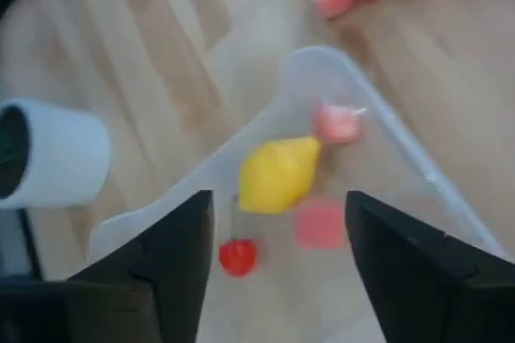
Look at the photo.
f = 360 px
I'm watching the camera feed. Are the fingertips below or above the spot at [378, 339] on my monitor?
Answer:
Above.
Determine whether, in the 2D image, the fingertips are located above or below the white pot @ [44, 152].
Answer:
Below.
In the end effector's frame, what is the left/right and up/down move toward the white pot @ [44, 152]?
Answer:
Left 181 millimetres, down 50 millimetres.
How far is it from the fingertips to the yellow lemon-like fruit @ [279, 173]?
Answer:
Around 101 millimetres.
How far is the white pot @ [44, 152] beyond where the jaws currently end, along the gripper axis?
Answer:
Around 168 millimetres.
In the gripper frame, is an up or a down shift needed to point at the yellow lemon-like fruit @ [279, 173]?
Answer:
Down.
